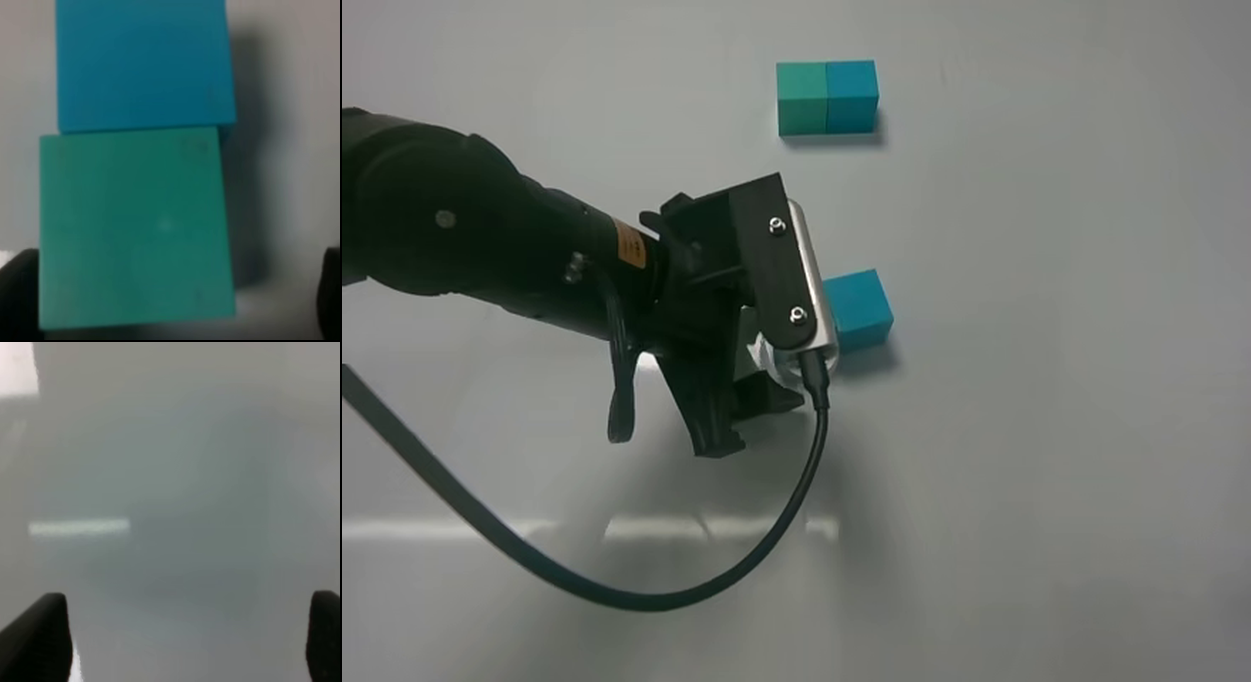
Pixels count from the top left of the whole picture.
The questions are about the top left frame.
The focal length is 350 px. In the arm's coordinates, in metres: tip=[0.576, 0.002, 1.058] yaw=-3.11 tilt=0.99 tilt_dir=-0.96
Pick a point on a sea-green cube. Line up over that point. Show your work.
Sea-green cube: at (137, 227)
Going straight down, the gripper lands at: (178, 280)
Error right in the picture ~ 0.013 m (as if seen from straight overhead; perspective puts the point's pixel left of the landing spot)
Error up in the picture ~ 0.008 m
Picture right, in the arm's axes = (cos(yaw), sin(yaw)) = (cos(-3.11), sin(-3.11)) = (-1.000, -0.032)
Picture up, in the arm's axes = (-sin(yaw), cos(yaw)) = (0.032, -1.000)
Move = error right * picture right + error up * picture up = 0.013 * (-1.000, -0.032) + 0.008 * (0.032, -1.000) = (-0.013, -0.008) m
New position = tip + move = (0.576, 0.002) + (-0.013, -0.008) = (0.563, -0.006) m
Distance to move = sqrt((-0.013)**2 + (-0.008)**2) = 0.015 m
Lined up before moving (within 0.02 m)? 0.015 < 0.02, so yes
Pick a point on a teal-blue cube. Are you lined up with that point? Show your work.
Teal-blue cube: at (144, 63)
Going straight down, the gripper lands at: (178, 280)
Error right in the picture ~ 0.018 m (as if seen from straight overhead; perspective puts the point's pixel left of the landing spot)
Error up in the picture ~ 0.044 m
Picture right, in the arm's axes = (cos(yaw), sin(yaw)) = (cos(-3.11), sin(-3.11)) = (-1.000, -0.032)
Picture up, in the arm's axes = (-sin(yaw), cos(yaw)) = (0.032, -1.000)
Move = error right * picture right + error up * picture up = 0.018 * (-1.000, -0.032) + 0.044 * (0.032, -1.000) = (-0.017, -0.045) m
New position = tip + move = (0.576, 0.002) + (-0.017, -0.045) = (0.559, -0.043) m
Distance to move = sqrt((-0.017)**2 + (-0.045)**2) = 0.048 m
Lined up (within 0.02 m)? 0.048 >= 0.02, so no
